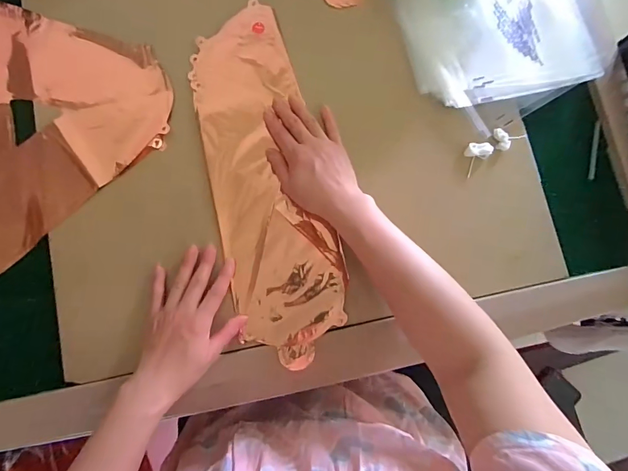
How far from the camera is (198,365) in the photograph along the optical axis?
38.7 cm

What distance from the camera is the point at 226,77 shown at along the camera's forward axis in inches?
17.82

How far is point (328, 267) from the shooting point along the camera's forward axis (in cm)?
43.8

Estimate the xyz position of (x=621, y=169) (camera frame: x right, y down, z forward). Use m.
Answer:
(0.392, -0.084, 0.484)

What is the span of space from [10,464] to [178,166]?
381 mm

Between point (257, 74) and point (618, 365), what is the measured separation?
901 millimetres

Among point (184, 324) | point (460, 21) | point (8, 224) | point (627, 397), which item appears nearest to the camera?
point (184, 324)

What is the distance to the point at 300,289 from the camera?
43.8 centimetres

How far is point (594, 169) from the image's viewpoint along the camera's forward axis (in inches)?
19.01

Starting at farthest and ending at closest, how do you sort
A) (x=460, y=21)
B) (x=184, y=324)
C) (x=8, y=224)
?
(x=460, y=21) → (x=8, y=224) → (x=184, y=324)

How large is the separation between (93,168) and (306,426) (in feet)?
1.288

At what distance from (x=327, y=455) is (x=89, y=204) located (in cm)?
37.8

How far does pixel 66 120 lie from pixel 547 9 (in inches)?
24.71

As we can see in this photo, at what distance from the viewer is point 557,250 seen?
0.461 meters

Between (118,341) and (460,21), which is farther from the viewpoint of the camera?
(460,21)

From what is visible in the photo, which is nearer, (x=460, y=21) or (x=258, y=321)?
(x=258, y=321)

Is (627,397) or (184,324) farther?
(627,397)

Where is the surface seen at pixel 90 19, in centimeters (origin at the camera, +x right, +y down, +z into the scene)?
(-27.9, -26.9, 45.0)

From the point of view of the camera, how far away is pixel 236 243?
43.7 cm

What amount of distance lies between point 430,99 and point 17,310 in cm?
57.1

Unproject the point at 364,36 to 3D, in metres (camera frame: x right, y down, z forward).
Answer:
(0.064, -0.254, 0.472)

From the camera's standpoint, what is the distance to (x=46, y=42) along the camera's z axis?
17.66 inches

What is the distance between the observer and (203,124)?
44.5cm
